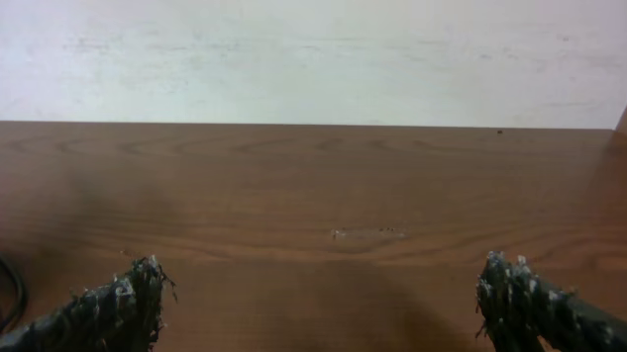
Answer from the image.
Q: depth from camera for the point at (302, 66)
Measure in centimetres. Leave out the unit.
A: 56.2
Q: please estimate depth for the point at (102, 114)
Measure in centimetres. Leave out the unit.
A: 61.5
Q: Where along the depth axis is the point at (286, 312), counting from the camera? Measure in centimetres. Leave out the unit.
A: 27.4
